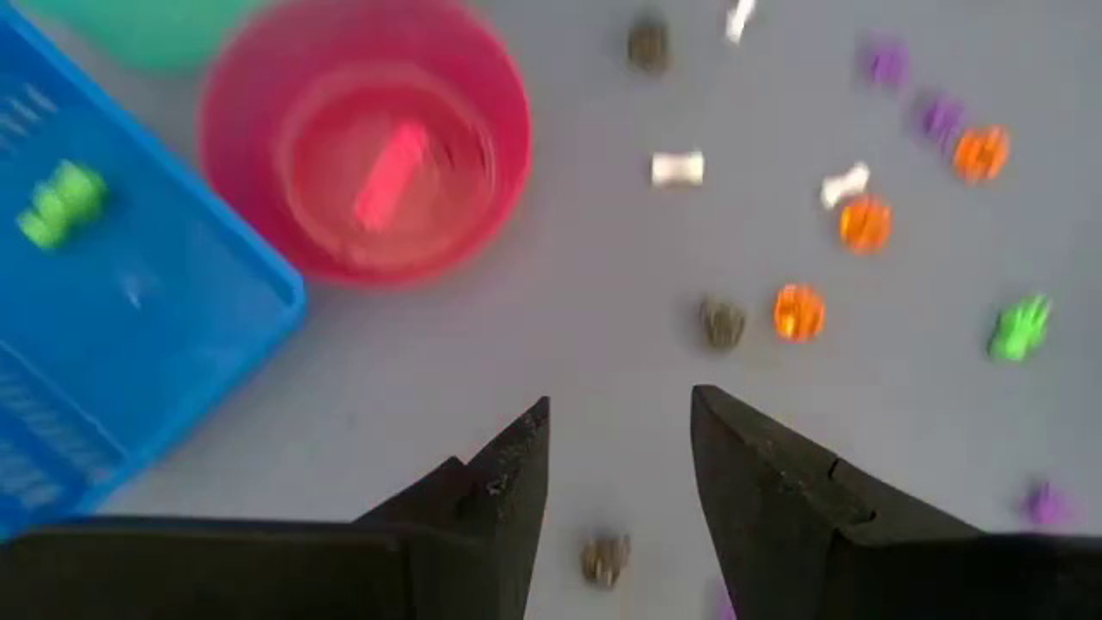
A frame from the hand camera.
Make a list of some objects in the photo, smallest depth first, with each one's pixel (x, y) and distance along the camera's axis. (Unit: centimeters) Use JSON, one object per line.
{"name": "blue plastic tray", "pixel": [116, 341], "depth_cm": 22.1}
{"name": "brown small toy", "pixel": [603, 560], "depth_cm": 23.8}
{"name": "red plastic piece", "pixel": [376, 204], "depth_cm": 24.0}
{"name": "red bowl", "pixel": [369, 142], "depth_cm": 24.2}
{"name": "brown small toy", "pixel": [724, 322], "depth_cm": 25.6}
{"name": "brown small toy", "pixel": [648, 37], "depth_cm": 25.9}
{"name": "white toy bone", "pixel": [667, 169], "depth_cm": 26.3}
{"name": "orange pumpkin toy", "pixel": [798, 310], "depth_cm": 26.6}
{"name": "green toy hand", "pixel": [1021, 329], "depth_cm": 27.3}
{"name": "purple small toy", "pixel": [1044, 505], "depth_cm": 27.3}
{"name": "orange pumpkin toy", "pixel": [865, 224], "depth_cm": 27.4}
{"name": "white toy bone", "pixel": [853, 183], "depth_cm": 27.7}
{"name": "purple small toy", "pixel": [887, 57], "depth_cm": 28.9}
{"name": "purple small toy", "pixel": [942, 119], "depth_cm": 28.9}
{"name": "orange pumpkin toy", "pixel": [980, 154], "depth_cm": 29.0}

